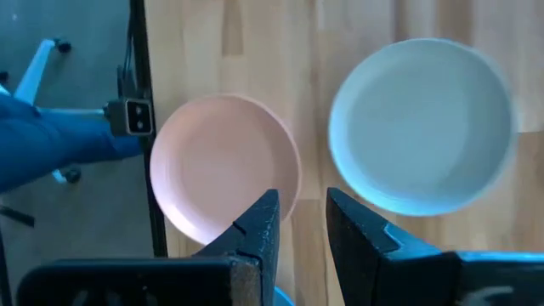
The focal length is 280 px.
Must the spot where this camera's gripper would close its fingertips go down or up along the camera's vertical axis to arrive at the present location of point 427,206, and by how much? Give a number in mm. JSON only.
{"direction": "down", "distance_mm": 43}

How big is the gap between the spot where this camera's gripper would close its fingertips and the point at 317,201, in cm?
25.6

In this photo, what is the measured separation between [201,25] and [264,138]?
0.17 metres

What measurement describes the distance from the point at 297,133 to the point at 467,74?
0.20 metres

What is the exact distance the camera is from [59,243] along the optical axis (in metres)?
1.43

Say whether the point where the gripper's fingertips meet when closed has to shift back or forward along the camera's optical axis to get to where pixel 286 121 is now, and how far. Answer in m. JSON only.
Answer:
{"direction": "forward", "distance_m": 0.245}

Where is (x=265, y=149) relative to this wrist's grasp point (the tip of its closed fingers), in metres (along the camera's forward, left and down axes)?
(0.252, 0.025, -0.024)

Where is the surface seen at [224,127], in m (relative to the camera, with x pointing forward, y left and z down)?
(0.367, 0.069, -0.035)

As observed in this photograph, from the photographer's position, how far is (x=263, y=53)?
350 mm

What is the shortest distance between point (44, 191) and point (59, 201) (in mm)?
102

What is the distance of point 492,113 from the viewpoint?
11.88 inches

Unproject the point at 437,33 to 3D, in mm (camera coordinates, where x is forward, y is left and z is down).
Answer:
(316, -185, -139)

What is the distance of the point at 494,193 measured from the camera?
0.32 metres

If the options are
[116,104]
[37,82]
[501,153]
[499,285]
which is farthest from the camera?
[37,82]

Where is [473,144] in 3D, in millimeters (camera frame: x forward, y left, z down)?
(314, -226, -10)

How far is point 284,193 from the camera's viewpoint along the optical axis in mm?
362

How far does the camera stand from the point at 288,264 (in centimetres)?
37.2

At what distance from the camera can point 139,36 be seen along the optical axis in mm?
373

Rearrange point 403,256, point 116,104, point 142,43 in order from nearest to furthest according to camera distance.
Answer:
1. point 403,256
2. point 116,104
3. point 142,43

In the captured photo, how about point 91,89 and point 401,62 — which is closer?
point 401,62

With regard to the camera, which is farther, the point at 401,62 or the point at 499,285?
the point at 401,62

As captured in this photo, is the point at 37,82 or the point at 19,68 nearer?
the point at 37,82

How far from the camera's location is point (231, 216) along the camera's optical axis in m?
0.38

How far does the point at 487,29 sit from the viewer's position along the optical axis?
0.31 m

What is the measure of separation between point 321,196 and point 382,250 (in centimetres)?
29.8

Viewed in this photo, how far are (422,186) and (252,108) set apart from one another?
22.9 cm

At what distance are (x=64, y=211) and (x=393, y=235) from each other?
69.88 inches
